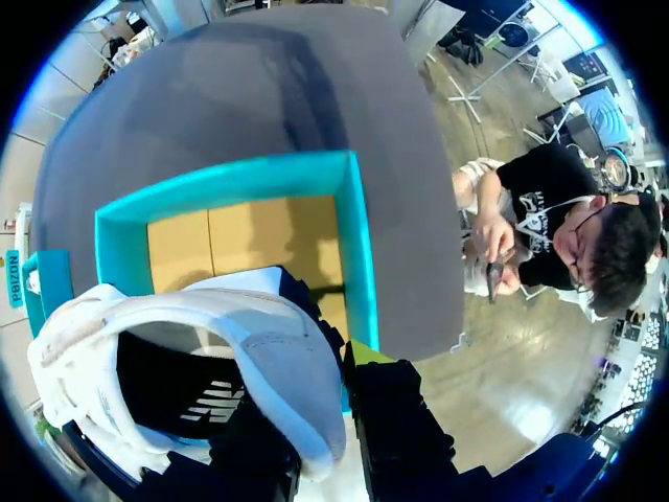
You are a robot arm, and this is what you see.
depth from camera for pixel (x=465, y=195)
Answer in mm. It's 610 millimetres away.
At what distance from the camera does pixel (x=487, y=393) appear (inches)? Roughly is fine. Roughly 53 inches from the viewpoint.
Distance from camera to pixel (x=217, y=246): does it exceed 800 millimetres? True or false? False.
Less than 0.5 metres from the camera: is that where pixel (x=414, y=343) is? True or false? True.
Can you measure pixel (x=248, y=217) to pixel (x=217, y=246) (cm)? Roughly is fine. Straight line: 7 centimetres.
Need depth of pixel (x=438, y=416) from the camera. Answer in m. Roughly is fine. Roughly 1.28 metres.
